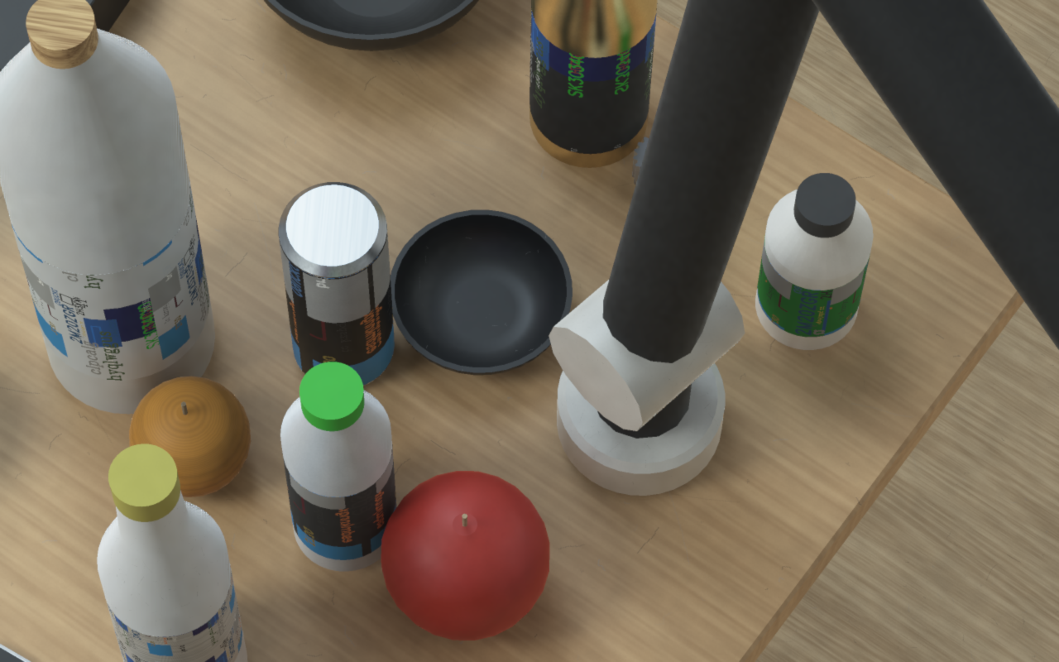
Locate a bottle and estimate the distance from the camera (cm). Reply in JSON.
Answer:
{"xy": [165, 568], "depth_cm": 147.9}

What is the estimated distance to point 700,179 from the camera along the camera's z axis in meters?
1.383

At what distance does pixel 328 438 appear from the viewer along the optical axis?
154.6 centimetres

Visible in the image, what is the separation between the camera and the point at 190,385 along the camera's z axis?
1649 millimetres

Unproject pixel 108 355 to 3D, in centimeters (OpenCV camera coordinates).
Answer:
(-21.0, 1.2, 163.9)

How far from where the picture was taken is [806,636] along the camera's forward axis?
8.090 ft

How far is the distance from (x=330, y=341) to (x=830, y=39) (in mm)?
1133

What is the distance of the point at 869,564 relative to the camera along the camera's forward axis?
249.2 cm

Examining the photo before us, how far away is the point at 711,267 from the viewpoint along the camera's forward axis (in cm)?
147.8

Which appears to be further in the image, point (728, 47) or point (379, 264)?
point (379, 264)

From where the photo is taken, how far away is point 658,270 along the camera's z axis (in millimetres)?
1477

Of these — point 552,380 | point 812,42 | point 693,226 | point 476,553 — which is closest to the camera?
point 693,226

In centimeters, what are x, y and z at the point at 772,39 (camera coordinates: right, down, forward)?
(9.3, -11.2, 126.2)

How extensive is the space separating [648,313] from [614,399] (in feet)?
0.277

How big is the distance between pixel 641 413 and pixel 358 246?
15.9cm

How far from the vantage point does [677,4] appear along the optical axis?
2716 mm

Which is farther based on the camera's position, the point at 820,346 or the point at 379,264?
the point at 820,346

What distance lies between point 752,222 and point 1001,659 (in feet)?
2.634
